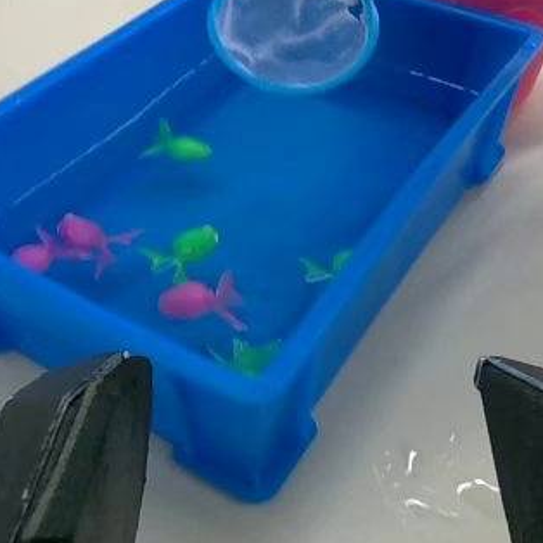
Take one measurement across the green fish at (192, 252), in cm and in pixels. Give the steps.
Real span ≈ 3.5 cm
Endpoints: (153, 269), (219, 242)
Span in pixels = √((219 − 153)² + (269 − 242)²) = 71 px
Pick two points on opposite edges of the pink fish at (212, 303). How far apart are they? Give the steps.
Real span ≈ 3.8 cm
Endpoints: (161, 310), (242, 300)
Span in pixels = √((242 − 161)² + (310 − 300)²) = 82 px
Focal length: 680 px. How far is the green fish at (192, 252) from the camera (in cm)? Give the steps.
Depth = focal length × real span ÷ span in pixels = 680 × 3.5 ÷ 71 = 33.5 cm
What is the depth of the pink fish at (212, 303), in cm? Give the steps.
Depth = focal length × real span ÷ span in pixels = 680 × 3.8 ÷ 82 = 31.5 cm
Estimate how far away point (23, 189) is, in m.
0.316
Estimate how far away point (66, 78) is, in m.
0.310
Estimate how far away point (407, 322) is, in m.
0.331
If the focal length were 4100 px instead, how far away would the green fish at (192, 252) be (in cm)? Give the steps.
Depth = focal length × real span ÷ span in pixels = 4100 × 3.5 ÷ 71 = 202.1 cm
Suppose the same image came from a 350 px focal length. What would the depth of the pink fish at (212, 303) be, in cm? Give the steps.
Depth = focal length × real span ÷ span in pixels = 350 × 3.8 ÷ 82 = 16.2 cm
